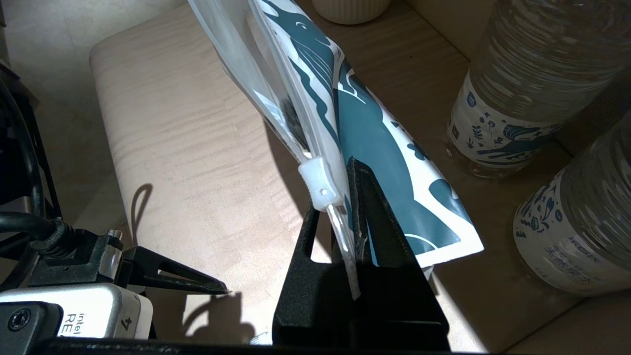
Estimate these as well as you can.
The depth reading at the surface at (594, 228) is 0.148 m.
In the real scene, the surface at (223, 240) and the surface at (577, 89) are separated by 0.246 m, point to point.
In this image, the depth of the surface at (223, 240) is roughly 0.255 m.
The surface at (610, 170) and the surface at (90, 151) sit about 1.572 m from each other.
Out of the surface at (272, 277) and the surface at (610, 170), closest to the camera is the surface at (610, 170).
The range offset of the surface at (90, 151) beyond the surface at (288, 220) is 1.040 m.
